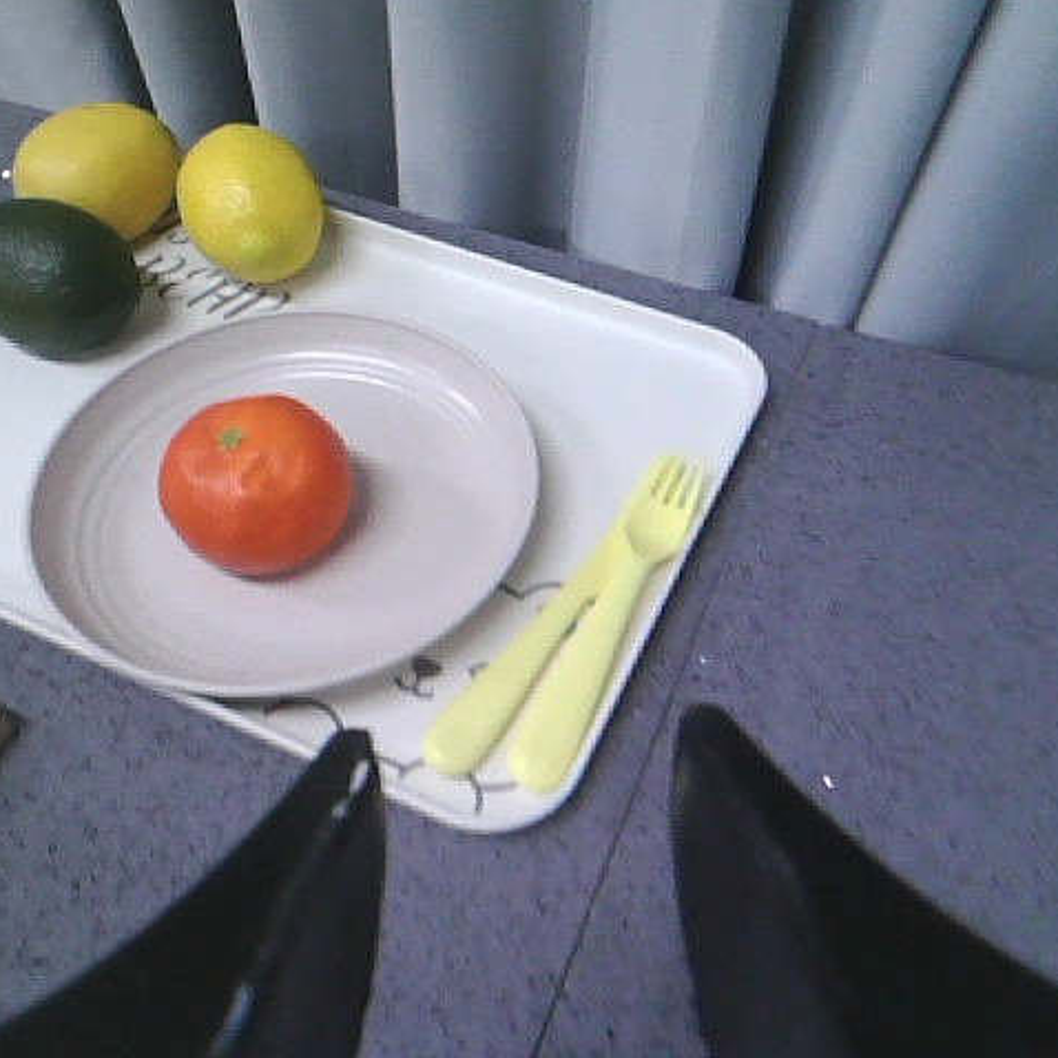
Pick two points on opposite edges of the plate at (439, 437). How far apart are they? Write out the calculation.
True size ≈ 20.5 cm
Opposite edges: (42, 584), (525, 423)
Size in the image = √((525 - 42)² + (584 - 423)²) = 509 px
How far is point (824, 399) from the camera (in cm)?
50.4
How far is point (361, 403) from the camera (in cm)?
50.5
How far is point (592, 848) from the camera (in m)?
0.365
